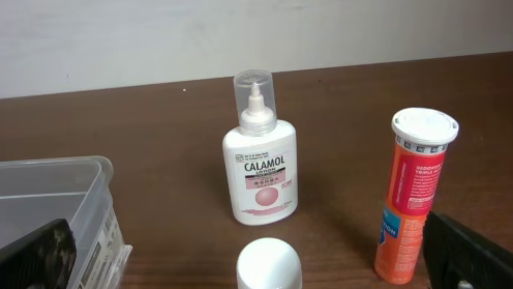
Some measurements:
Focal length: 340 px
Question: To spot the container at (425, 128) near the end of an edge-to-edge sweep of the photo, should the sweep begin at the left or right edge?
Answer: Left

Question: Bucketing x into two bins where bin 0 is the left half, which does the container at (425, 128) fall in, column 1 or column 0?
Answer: Column 1

